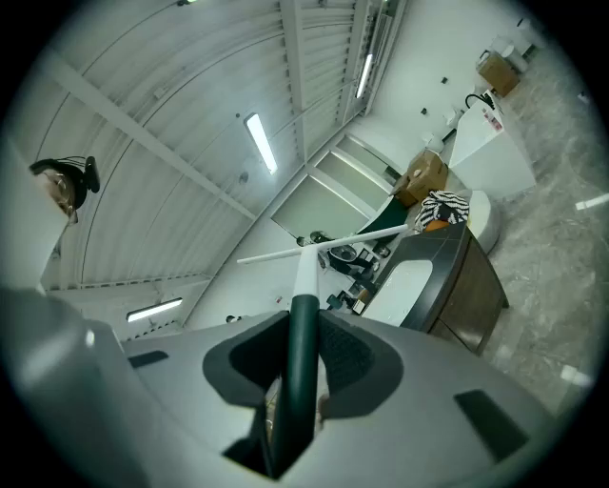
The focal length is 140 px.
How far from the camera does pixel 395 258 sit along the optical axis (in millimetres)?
762

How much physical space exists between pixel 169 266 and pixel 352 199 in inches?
154.55

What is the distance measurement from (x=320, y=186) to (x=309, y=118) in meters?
1.558

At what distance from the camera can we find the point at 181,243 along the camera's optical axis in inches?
73.65

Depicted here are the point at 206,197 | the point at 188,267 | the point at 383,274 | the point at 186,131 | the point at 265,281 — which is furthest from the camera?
the point at 265,281

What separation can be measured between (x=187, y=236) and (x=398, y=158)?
16.582 feet

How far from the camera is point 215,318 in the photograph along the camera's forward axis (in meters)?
3.054

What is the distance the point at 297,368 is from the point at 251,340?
38 mm

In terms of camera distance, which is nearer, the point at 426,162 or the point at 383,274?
the point at 383,274

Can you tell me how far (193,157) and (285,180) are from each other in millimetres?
2177

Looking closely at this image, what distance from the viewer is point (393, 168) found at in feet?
11.010

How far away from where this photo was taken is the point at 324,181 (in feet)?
11.063

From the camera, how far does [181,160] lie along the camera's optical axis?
1.060 metres

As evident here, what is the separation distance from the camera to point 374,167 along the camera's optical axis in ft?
11.268

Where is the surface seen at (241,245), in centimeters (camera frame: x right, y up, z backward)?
(-146.9, -7.8, -325.9)

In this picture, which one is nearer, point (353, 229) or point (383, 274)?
point (383, 274)

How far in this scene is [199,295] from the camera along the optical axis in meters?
3.023

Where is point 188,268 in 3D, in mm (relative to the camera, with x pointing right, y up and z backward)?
(-2242, -513, -2373)

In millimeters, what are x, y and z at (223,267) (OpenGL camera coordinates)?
(-1938, -610, -3204)

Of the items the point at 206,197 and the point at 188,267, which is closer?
the point at 206,197

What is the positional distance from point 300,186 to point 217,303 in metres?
3.579

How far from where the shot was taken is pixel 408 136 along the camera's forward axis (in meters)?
2.989

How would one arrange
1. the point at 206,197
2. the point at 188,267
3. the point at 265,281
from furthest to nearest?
the point at 265,281 > the point at 188,267 > the point at 206,197
